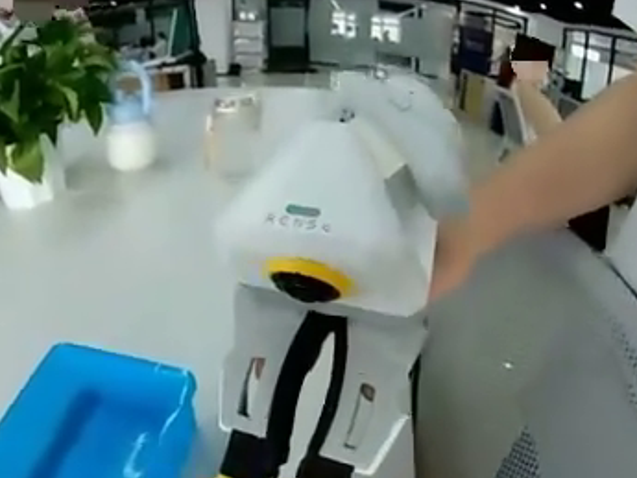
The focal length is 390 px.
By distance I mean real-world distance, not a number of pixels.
Query: Could you work out the distance between the spot at <148, 331> and the spot at <69, 109>?
Result: 406 mm
Query: Could you work out the distance between the spot at <311, 39> and the spot at <124, 216>?
Result: 5392 mm
Query: Could you work out the distance between the spot at <130, 237> and the spot at <264, 310>?
Result: 382 mm
Query: what is distance of the spot at <311, 39> to the camera
Result: 5104 mm
Query: Can you tell me whether the spot at <69, 109> or the spot at <148, 331> is closer to the camera?
Result: the spot at <148, 331>
Query: What distance separates the spot at <130, 237> from the camera?
Result: 474 mm
Query: For this image, determine the depth of the spot at <124, 216>.
Result: 525 mm
Query: Quick one: depth of the spot at <264, 310>?
Result: 167 mm
